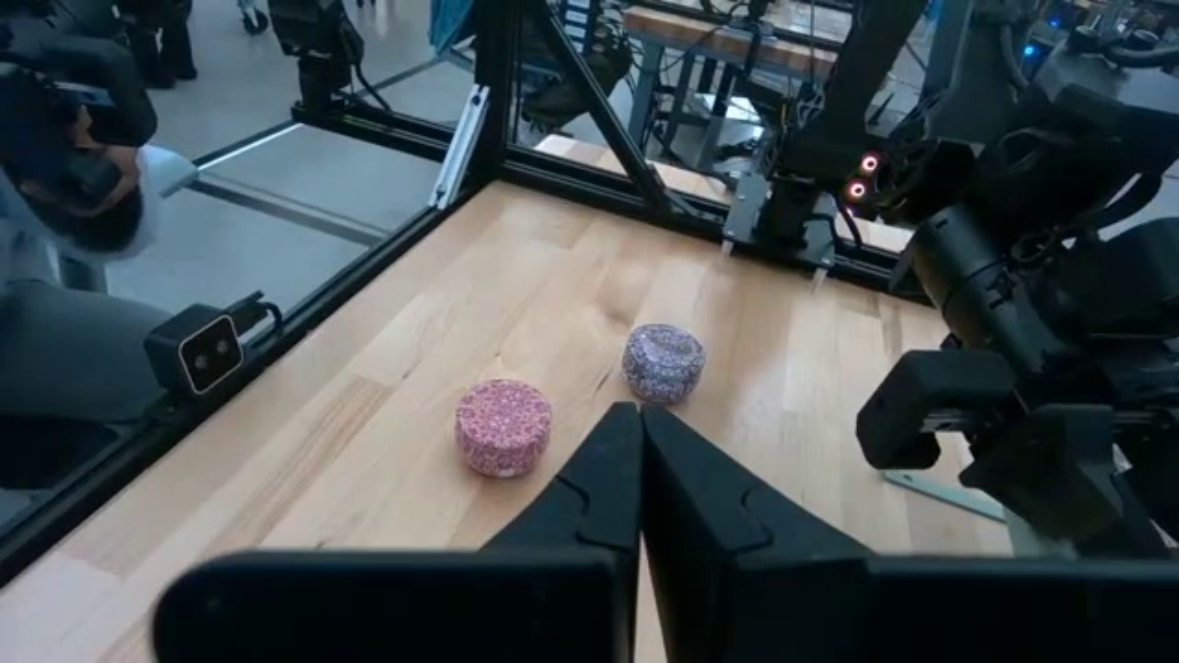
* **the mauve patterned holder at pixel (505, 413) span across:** 2.3 inches.
